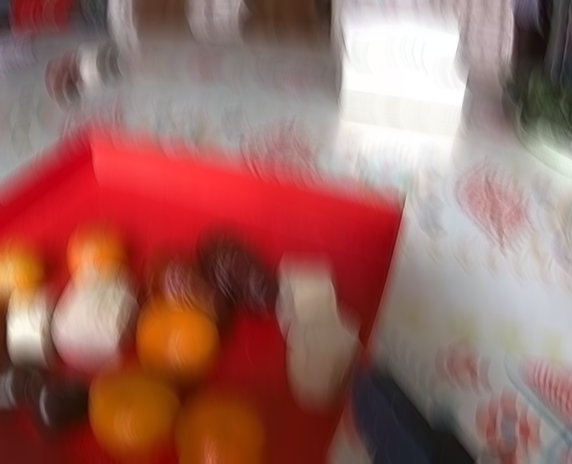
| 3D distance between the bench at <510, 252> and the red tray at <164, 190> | 25.0cm |
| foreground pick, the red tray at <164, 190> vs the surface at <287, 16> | The red tray at <164, 190> |
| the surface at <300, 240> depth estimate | 29.2cm |
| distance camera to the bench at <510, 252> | 30.7cm |
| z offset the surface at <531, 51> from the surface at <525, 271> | 303.8cm |
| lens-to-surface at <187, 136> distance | 40.5cm |
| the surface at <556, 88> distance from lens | 46.8cm |
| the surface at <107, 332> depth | 18.8cm |
